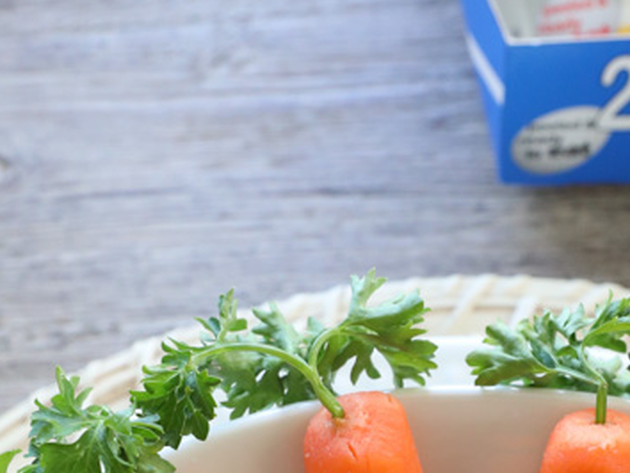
In the real world, the longest dimension of the parsley sprig at (282, 361) is about five centimetres.
The parsley sprig at (282, 361) lies at roughly forty-three centimetres from the camera.
